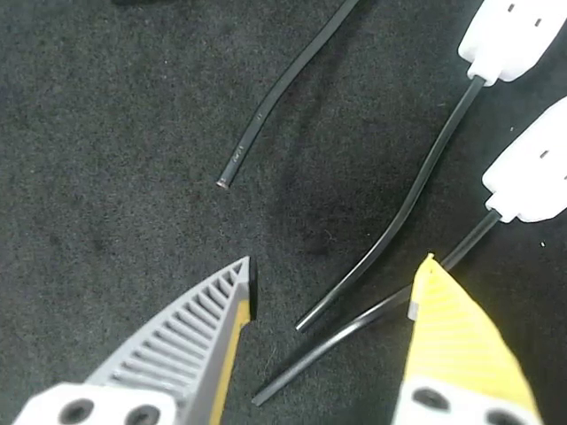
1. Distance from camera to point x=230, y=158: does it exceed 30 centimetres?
no
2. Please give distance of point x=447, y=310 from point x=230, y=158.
Roughly 10.3 centimetres.
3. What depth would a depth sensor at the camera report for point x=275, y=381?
17.1 centimetres, roughly.
